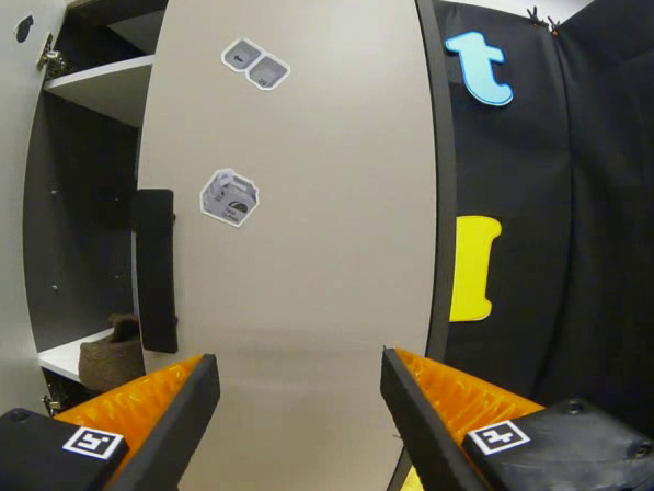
<question>I need to know: is the surface at <465, 288> over 200 cm from the camera?
1: Yes
2: No</question>
<answer>2: No</answer>
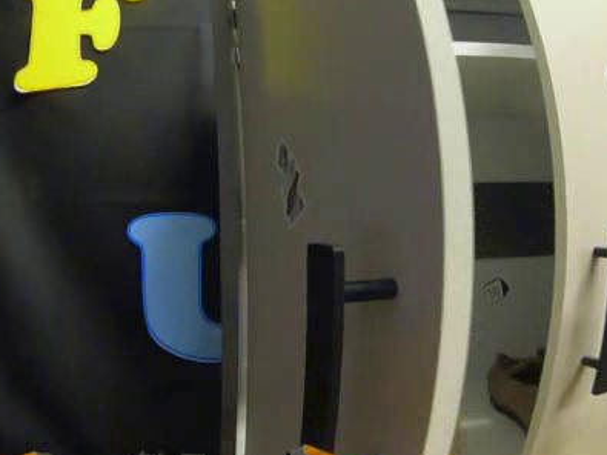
<question>I need to know: is the surface at <46, 0> over 60 cm from the camera?
1: No
2: Yes</question>
<answer>2: Yes</answer>
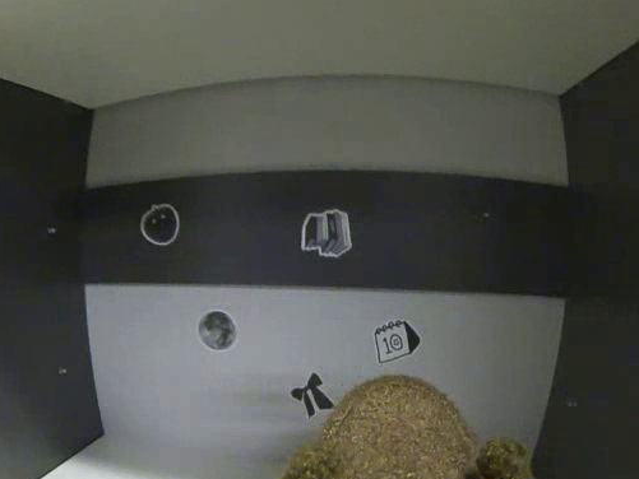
<question>I need to know: is the surface at <242, 401> over 19 cm from the camera?
1: No
2: Yes</question>
<answer>2: Yes</answer>
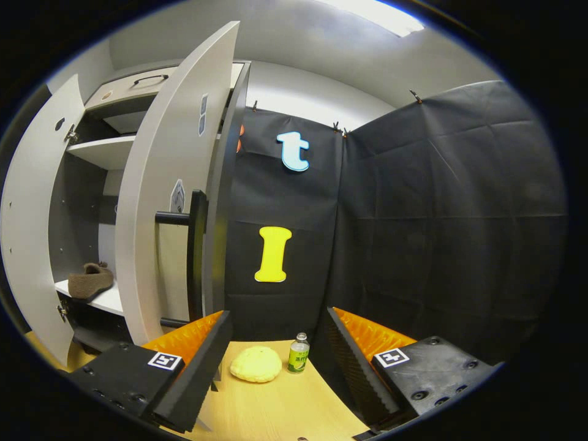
<question>I need to know: is the surface at <419, 334> over 30 cm from the camera?
1: No
2: Yes</question>
<answer>2: Yes</answer>
